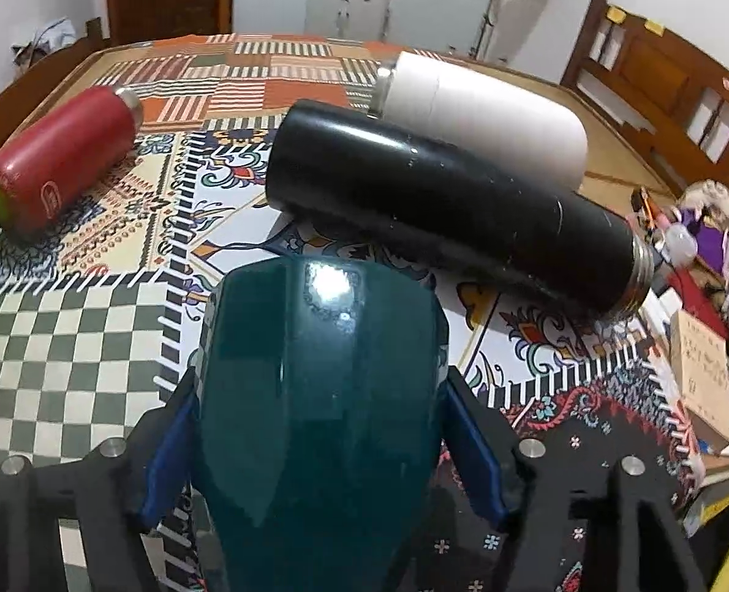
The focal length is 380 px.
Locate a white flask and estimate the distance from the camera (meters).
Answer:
(481,118), 0.189 meters

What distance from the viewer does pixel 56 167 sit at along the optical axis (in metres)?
0.15

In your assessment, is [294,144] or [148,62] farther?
[148,62]

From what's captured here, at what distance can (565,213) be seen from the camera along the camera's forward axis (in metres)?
0.16

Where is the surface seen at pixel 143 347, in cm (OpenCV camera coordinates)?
(-9.5, 2.4, 14.3)

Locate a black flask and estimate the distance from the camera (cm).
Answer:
(452,205), 16.1 cm

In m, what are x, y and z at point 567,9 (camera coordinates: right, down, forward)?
(1.019, -1.314, 1.198)

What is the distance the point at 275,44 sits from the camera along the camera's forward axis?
0.94 metres

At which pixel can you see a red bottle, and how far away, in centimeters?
(60, 166), 15.4 centimeters

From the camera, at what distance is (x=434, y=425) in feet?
0.30

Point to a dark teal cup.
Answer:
(316, 412)

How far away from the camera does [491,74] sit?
114.5 cm

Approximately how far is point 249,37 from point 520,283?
48.70 inches

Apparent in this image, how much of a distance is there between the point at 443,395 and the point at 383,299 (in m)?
0.03

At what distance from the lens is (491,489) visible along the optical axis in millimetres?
70

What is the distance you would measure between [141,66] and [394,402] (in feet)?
3.67

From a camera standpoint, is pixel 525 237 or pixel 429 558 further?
pixel 525 237

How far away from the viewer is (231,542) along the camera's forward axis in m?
0.07

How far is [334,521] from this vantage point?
72 mm

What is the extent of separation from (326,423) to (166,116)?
0.74 meters

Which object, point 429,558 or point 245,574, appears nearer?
point 245,574
